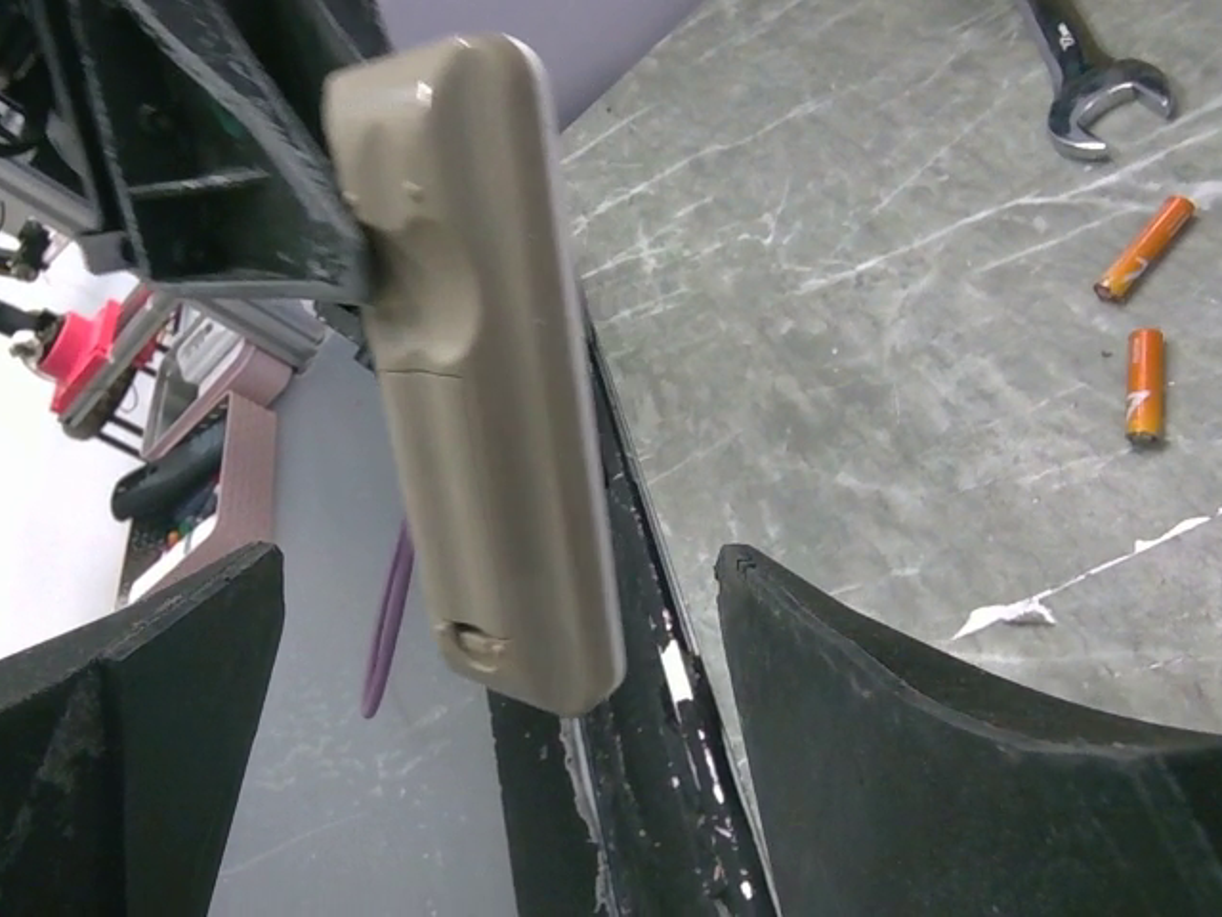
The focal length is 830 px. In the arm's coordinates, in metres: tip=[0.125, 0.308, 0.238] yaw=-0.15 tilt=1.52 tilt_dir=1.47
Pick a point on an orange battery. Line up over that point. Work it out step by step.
Orange battery: pixel (1112, 287)
Going straight down, the gripper lands at: (550, 587)
Offset right in the image ≈ 0.116 m
Offset up in the image ≈ 0.165 m
Image right, in the arm's axes = (cos(yaw), sin(yaw)) = (cos(-0.15), sin(-0.15)) = (0.989, -0.149)
Image up, in the arm's axes = (-sin(yaw), cos(yaw)) = (0.149, 0.989)
Move = offset right × image right + offset up × image up = 0.116 × (0.989, -0.149) + 0.165 × (0.149, 0.989) = (0.139, 0.146) m
Target = tip + move = (0.125, 0.308) + (0.139, 0.146) = (0.264, 0.454) m
Distance to move = √(0.139² + 0.146²) = 0.202 m
Lined up to begin with (within 0.02 m)? 0.202 ≥ 0.02, so no
